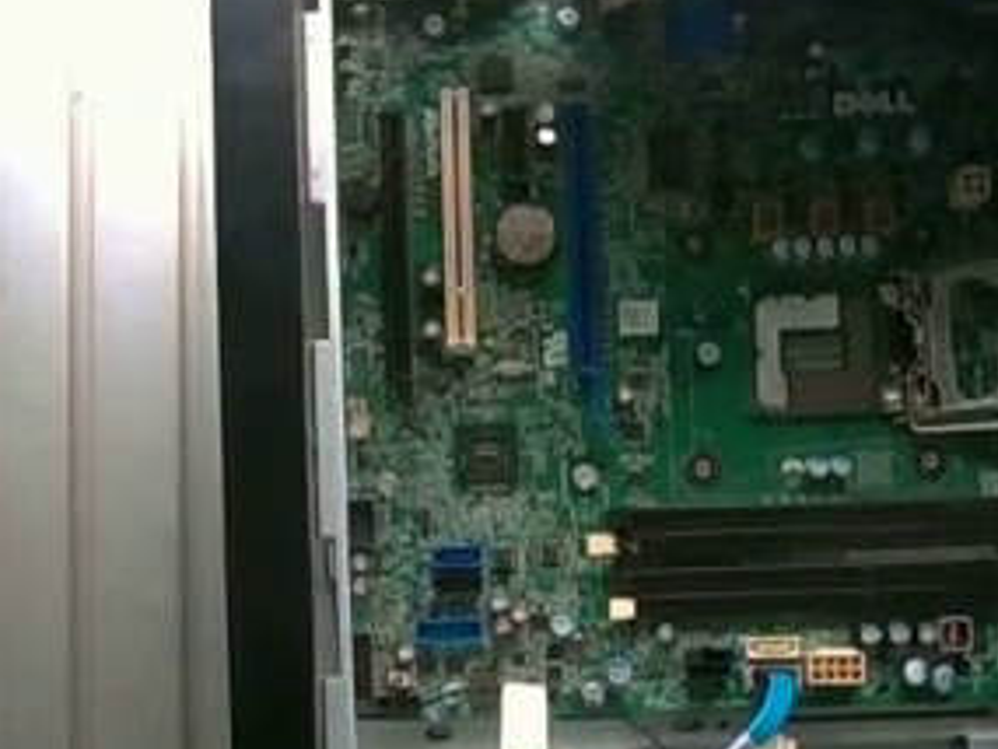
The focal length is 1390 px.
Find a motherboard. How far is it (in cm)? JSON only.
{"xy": [733, 337], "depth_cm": 45.9}
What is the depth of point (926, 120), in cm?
45.7
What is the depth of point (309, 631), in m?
0.303
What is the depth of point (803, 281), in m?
0.458
